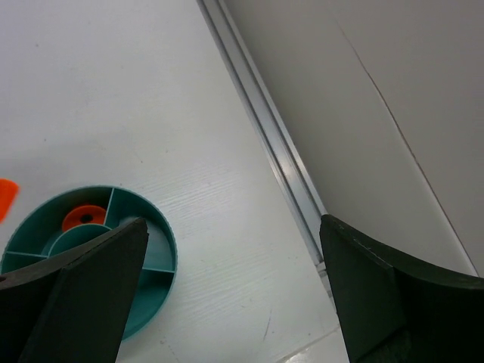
Q1. If the gripper and the orange disc seen at [85, 215] were listed in the camera's left-to-right order, would the orange disc seen at [85, 215] come first?
A1. yes

Q2. Someone sees this photo reflected in a mirror. Which half, right or left, should they look at to find the orange disc seen at [85, 215]?
A2. right

